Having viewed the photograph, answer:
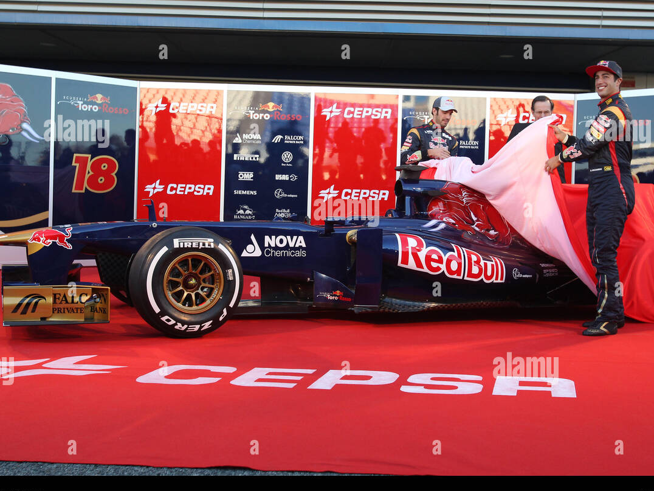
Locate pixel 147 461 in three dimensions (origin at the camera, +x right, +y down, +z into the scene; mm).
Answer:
(-604, 727, 2256)

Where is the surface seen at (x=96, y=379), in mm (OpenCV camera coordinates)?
(-1130, 658, 3287)

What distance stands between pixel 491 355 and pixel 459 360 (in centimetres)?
26

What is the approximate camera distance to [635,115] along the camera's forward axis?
346 inches

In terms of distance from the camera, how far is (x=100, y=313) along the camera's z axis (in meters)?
4.24

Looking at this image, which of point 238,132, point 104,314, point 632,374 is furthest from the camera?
point 238,132

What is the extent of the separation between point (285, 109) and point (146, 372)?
21.9 feet

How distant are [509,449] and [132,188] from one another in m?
8.20

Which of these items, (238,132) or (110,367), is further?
(238,132)

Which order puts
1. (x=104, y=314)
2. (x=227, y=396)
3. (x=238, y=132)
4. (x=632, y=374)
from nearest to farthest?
(x=227, y=396) < (x=632, y=374) < (x=104, y=314) < (x=238, y=132)

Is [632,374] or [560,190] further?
[560,190]

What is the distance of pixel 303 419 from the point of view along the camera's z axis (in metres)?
2.72

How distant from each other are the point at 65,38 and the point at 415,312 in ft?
28.8

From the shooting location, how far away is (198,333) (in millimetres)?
4364

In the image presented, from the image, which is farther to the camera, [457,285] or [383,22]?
[383,22]

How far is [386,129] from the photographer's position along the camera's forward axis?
31.5 ft

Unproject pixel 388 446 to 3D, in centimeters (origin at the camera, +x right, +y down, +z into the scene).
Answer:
(23, 73, 242)

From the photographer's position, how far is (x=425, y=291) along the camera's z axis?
5.18m

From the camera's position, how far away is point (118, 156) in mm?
9525

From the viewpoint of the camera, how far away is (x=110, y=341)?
433 centimetres

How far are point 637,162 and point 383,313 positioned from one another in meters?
4.91

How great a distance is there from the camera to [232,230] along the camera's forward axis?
189 inches

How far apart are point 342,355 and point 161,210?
6287 millimetres
